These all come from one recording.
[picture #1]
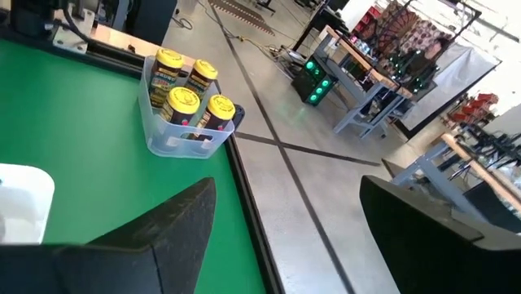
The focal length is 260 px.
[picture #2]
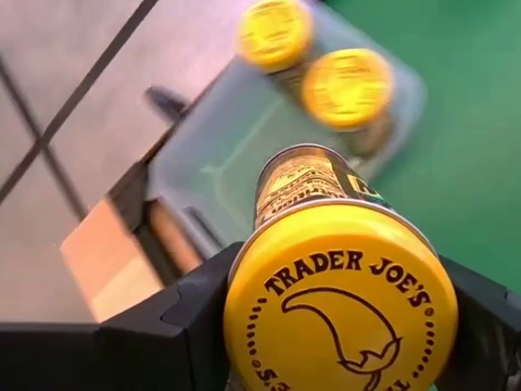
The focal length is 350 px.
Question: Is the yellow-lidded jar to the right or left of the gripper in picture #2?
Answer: Right.

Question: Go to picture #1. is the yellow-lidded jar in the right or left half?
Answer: Left.

